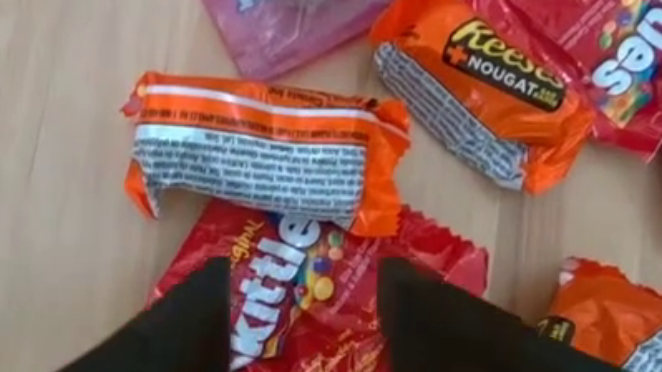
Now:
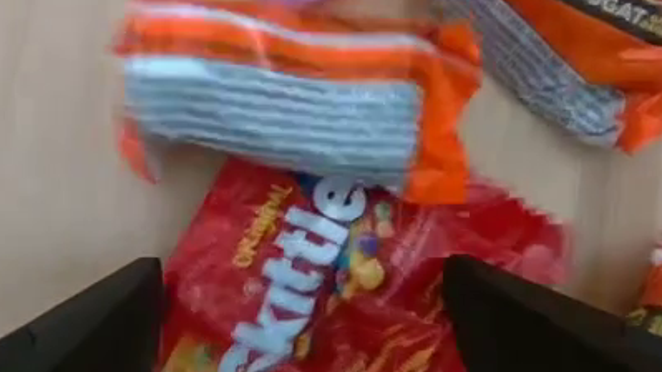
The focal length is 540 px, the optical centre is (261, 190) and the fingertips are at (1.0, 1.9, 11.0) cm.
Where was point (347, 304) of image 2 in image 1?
[306, 313]
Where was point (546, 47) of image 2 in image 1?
[464, 110]
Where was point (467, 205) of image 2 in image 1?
[402, 234]
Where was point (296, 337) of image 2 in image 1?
[265, 341]
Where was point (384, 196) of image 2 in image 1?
[334, 227]
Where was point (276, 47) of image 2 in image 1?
[250, 116]
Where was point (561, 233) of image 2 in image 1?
[483, 256]
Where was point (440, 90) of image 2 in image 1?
[379, 149]
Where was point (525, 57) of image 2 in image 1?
[449, 117]
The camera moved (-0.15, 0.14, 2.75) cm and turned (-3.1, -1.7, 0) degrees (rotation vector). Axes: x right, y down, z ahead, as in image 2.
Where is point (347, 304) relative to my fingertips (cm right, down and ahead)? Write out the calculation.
In image 1: (306, 313)
Lens distortion: small
Without the rotation = (306, 313) rotated by (3.1, 1.7, 0) degrees = (322, 283)
Disparity in x = 322 − 347 = -25 px
Pixels from centre = 322 − 261 = 61 px
Depth = (focal length × move right − pixels from centre × move ahead) / disparity = (540 × (-0.15) − 61 × 2.75) / (-25) = (-81 − 167.75) / (-25) = -248.75 / (-25) = 9.9 cm
Right of the camera = (x − centre x) × depth / focal length = (347 − 261) × 9.9 / 540 = 1.6 cm
Down from the camera = (y − centre y) × depth / focal length = (304 − 190) × 9.9 / 540 = 2.1 cm
Offset = (right, down, depth) − fingertips = (1.6, 2.1, 9.9) − (1.0, 1.9, 11.0) = (0.6, 0.2, -1.1) cm
Between the fingers? yes
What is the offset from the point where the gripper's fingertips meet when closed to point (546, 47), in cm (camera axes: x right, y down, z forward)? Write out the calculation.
In image 1: (464, 110)
Lens distortion: small
Without the rotation = (464, 110) rotated by (3.1, 1.7, 0) degrees = (485, 79)
Disparity in x = 485 − 546 = -61 px
Pixels from centre = 485 − 261 = 224 px
Depth = (focal length × move right − pixels from centre × move ahead) / disparity = (540 × (-0.15) − 224 × 2.75) / (-61) = (-81 − 616) / (-61) = -697 / (-61) = 11.4 cm
Right of the camera = (x − centre x) × depth / focal length = (546 − 261) × 11.4 / 540 = 6.0 cm
Down from the camera = (y − centre y) × depth / focal length = (47 − 190) × 11.4 / 540 = -3.0 cm
Offset = (right, down, depth) − fingertips = (6.0, -3.0, 11.4) − (1.0, 1.9, 11.0) = (5.0, -4.9, 0.4) cm
Between the fingers? no
